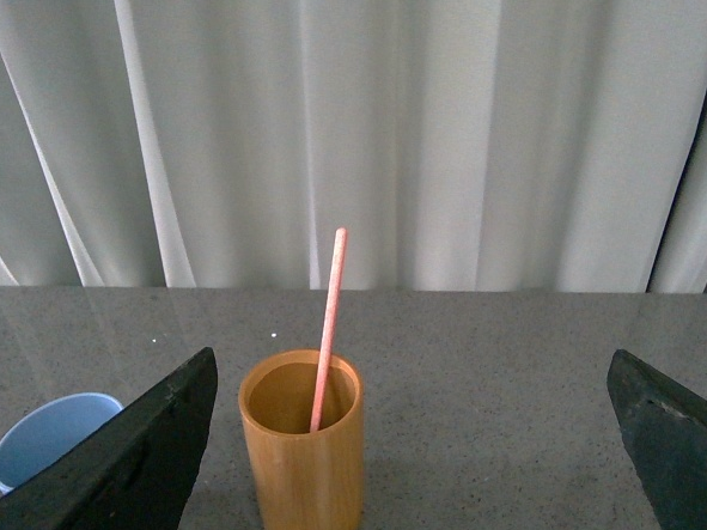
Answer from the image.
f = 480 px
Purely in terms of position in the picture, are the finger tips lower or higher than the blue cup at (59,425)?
higher
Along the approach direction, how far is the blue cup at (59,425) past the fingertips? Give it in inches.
6.2 inches
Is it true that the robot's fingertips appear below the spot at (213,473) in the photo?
no
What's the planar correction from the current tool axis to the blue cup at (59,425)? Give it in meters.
left by 0.230 meters, then down by 0.210 meters
